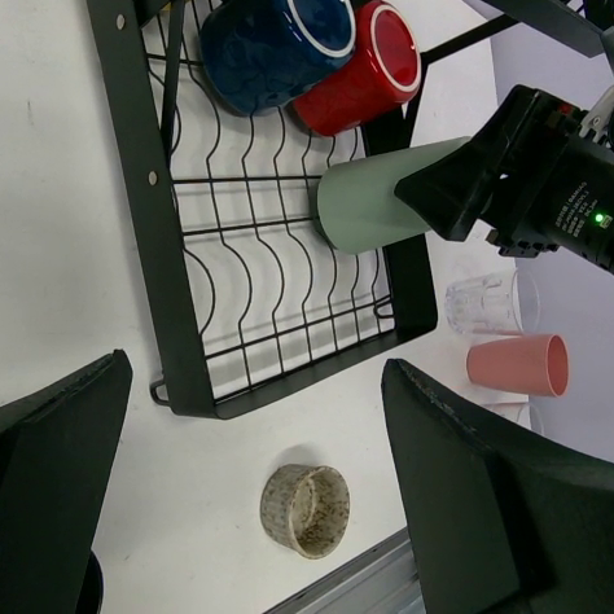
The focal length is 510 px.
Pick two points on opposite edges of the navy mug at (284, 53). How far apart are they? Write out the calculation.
Real span: about 11.2 cm
Endpoints: (202, 53), (351, 53)
Span in the image = 351 - 202 = 149 px
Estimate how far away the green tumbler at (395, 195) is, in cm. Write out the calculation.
Real span: about 7.3 cm
Endpoints: (386, 154), (405, 239)
Span in the image = sqrt((405 - 386)^2 + (239 - 154)^2) = 87 px
Depth = focal length * real span / span in the image = 510 * 7.3 / 87 = 42.8 cm
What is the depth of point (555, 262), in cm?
81.1
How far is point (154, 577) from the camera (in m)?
0.349
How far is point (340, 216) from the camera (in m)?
0.442
